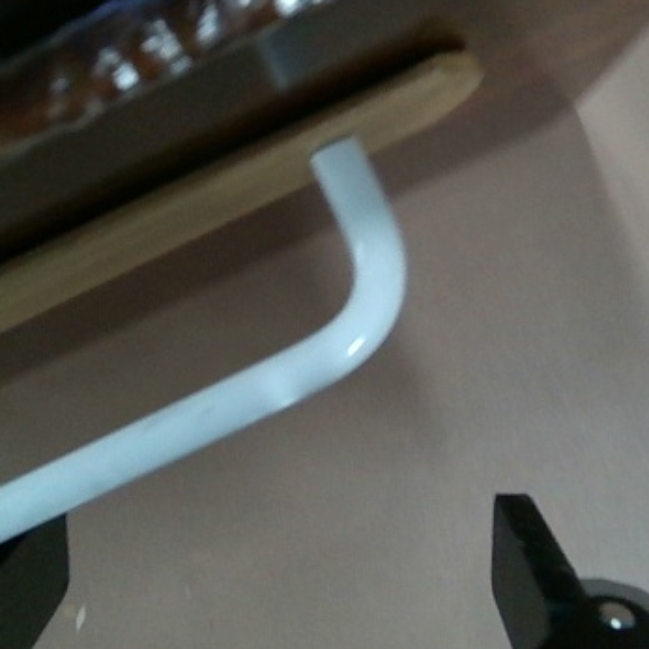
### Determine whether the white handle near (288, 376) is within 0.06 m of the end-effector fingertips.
no

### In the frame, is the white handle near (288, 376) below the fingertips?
no

